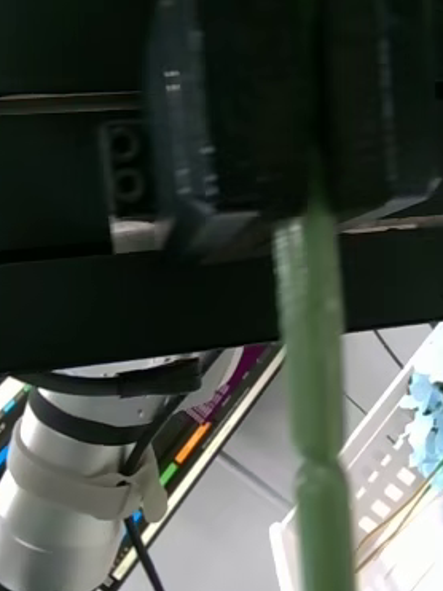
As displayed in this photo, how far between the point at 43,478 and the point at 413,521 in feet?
1.726

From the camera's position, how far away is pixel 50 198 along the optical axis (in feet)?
0.344

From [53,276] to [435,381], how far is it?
1.702ft

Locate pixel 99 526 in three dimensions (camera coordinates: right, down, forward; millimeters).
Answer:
(-60, 115, 311)

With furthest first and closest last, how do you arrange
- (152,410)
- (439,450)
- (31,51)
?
(439,450) > (152,410) > (31,51)

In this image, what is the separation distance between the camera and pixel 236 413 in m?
1.989

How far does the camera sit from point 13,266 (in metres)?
0.104

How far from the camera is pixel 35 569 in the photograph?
30.6 cm

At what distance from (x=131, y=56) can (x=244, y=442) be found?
7.443 ft

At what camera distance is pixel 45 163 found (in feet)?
0.342

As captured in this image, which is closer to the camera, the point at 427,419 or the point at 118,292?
the point at 118,292

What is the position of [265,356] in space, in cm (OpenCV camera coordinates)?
(14.9, 20.4, 209.4)

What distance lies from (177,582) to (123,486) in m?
2.264

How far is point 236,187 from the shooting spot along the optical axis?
0.071 metres

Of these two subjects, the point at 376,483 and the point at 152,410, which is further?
the point at 376,483

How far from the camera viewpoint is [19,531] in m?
0.304

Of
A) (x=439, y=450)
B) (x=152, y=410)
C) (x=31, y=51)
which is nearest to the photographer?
(x=31, y=51)

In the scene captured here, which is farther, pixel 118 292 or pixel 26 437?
pixel 26 437

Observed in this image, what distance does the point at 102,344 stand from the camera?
11.0 centimetres

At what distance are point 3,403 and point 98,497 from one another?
5.389ft

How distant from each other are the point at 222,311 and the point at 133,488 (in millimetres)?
216

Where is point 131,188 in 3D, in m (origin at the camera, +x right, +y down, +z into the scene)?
(-0.014, -0.017, 0.103)

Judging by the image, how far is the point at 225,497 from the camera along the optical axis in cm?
233.6
